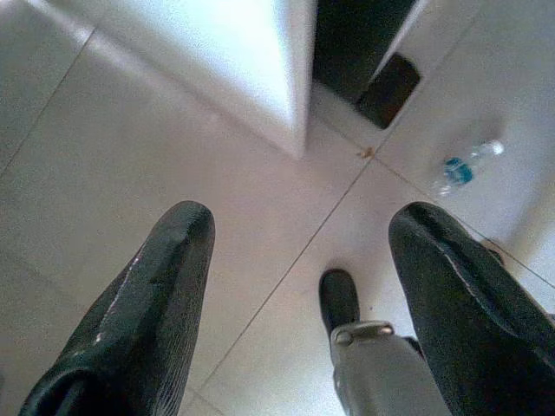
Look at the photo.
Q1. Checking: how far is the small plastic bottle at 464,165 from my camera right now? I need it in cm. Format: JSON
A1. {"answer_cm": 61.4}

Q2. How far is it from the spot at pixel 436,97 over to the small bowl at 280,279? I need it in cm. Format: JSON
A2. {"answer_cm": null}

